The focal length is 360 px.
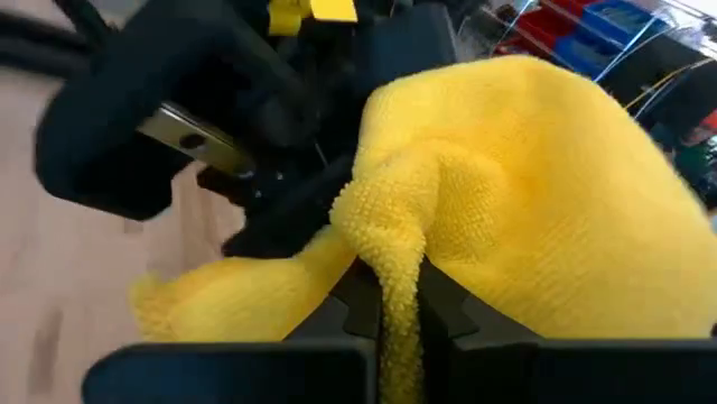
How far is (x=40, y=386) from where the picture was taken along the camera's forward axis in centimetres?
18.5

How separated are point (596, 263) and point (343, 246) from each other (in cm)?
6.8

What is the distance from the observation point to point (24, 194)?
250mm

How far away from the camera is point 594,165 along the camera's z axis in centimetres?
10.5

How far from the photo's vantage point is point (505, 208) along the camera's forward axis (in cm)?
10.4

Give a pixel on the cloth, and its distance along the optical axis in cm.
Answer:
(388,240), 8.7 cm

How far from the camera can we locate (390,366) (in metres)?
0.074

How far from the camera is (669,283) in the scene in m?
0.096

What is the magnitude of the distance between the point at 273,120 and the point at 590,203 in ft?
0.313

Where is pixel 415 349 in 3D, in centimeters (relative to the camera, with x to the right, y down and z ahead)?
(1.2, 3.1, 7.7)

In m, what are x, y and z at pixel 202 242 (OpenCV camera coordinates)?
(-0.127, 0.033, 0.298)

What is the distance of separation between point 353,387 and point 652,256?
0.101 m

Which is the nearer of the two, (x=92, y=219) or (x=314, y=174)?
(x=314, y=174)

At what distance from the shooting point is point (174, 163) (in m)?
0.111

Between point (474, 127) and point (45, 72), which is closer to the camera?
point (474, 127)

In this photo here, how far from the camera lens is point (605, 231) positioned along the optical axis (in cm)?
9.9

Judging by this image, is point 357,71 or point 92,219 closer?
point 357,71

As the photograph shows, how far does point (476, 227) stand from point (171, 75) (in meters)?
0.088
